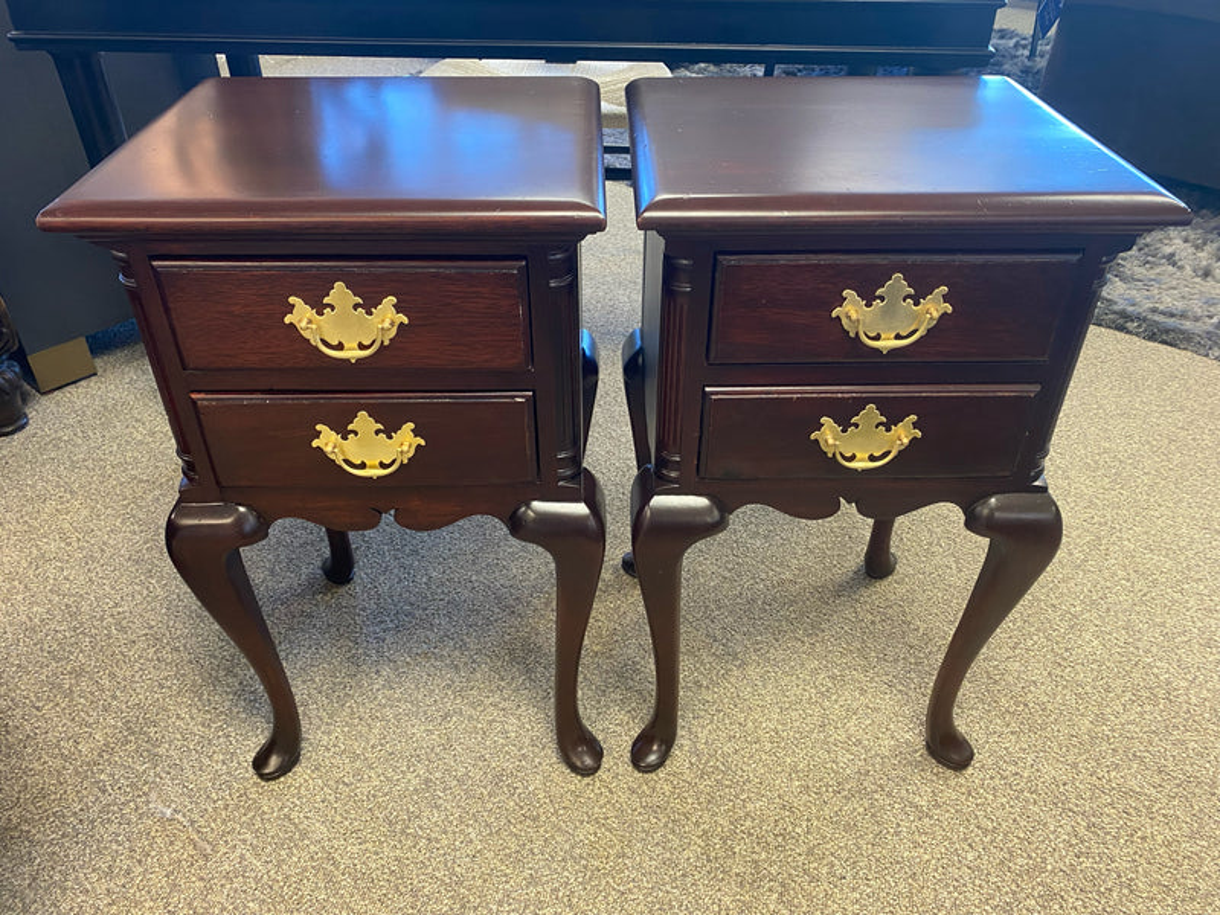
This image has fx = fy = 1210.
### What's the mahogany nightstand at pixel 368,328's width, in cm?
44.8

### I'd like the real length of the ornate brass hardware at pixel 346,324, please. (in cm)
11.3

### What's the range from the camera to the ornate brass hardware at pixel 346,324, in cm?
111.9

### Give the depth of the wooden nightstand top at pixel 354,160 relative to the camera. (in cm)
114.9

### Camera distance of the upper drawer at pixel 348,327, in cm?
112.1

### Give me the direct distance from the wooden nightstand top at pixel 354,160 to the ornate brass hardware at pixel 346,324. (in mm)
161

